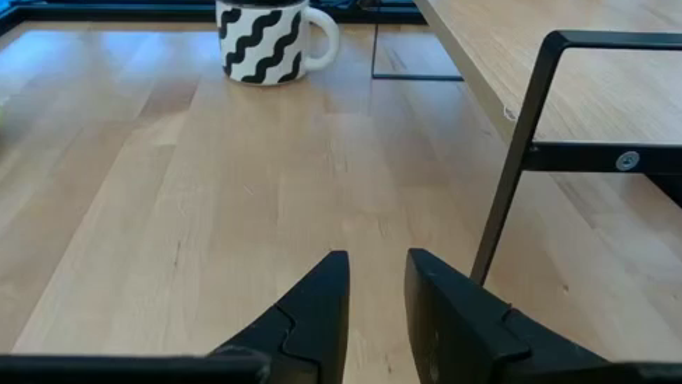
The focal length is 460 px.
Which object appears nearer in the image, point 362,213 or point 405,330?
point 405,330

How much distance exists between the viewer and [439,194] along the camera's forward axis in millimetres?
377

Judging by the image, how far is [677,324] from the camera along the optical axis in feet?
0.915

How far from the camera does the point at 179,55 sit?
1.959ft

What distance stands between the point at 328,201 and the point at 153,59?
0.369 metres

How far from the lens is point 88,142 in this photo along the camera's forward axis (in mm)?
416

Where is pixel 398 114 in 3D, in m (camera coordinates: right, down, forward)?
(0.062, -0.084, 0.489)

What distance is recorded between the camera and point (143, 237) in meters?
0.318

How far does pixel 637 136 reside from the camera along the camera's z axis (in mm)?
158

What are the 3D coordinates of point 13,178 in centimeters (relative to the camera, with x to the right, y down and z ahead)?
(-26.8, -1.1, 36.4)

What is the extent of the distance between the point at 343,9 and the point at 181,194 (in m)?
0.496

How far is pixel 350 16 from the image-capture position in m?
0.742

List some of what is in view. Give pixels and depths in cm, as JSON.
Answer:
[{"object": "white mug", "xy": [263, 32], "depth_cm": 48.3}]

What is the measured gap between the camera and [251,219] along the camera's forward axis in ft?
1.112

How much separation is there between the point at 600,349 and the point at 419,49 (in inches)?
19.62

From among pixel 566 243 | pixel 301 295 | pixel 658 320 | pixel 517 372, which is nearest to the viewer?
pixel 517 372

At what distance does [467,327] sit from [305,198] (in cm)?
29.9

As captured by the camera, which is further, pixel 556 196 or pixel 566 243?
pixel 556 196
